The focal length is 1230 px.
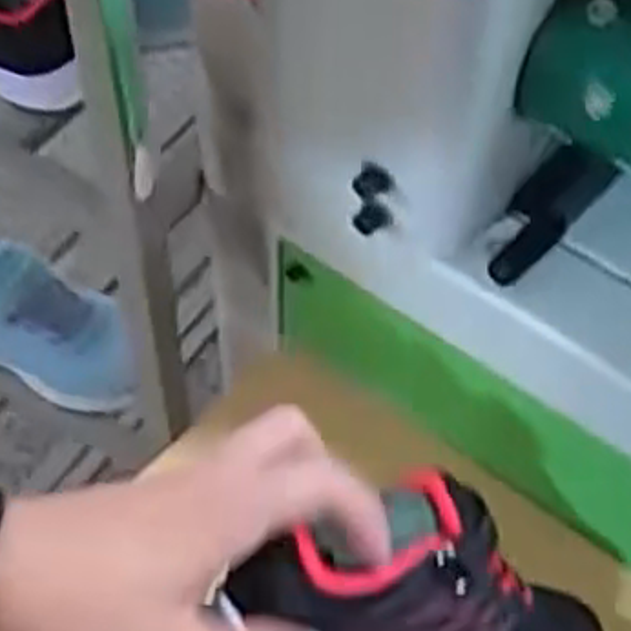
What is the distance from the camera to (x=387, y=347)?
2.035 feet

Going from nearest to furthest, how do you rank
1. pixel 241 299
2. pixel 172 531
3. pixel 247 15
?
pixel 172 531 → pixel 247 15 → pixel 241 299

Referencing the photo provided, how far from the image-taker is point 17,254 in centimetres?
80.2

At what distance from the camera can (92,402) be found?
812mm

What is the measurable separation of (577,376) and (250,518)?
0.18 meters

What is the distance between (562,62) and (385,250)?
129 mm

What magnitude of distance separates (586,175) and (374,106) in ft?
0.32

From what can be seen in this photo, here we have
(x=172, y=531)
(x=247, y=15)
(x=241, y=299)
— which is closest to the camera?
(x=172, y=531)

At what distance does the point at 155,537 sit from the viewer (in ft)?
1.42

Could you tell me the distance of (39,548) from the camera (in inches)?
16.66

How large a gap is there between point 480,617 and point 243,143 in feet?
0.81

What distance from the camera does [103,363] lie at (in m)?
0.81

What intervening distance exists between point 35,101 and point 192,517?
0.30 m

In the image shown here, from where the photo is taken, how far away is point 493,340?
558 mm

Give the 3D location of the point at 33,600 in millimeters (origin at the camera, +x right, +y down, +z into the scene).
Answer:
(-90, 92, 417)

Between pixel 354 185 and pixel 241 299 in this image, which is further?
pixel 241 299

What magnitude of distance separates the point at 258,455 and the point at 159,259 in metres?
0.26

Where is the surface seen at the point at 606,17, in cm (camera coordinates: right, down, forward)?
(11.5, -11.8, 47.3)

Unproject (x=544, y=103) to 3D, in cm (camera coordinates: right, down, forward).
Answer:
(9.4, -8.7, 49.5)

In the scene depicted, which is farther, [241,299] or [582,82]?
[241,299]

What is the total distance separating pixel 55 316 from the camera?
0.81 metres

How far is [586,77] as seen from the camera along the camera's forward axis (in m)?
0.47
